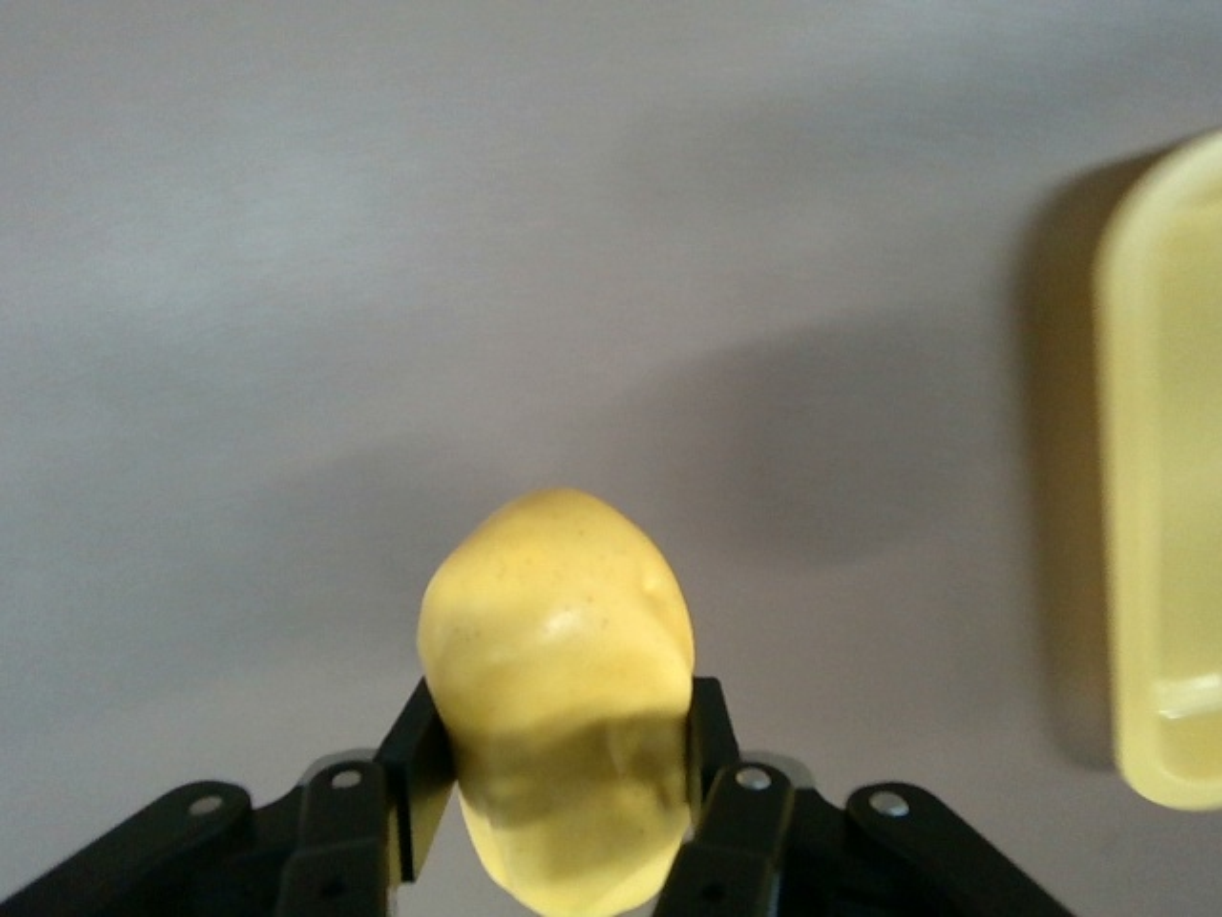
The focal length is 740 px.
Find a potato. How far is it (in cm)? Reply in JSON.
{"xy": [556, 688], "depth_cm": 13.8}
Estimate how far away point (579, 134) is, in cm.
24.3
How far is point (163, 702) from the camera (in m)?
0.327
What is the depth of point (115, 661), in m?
0.320
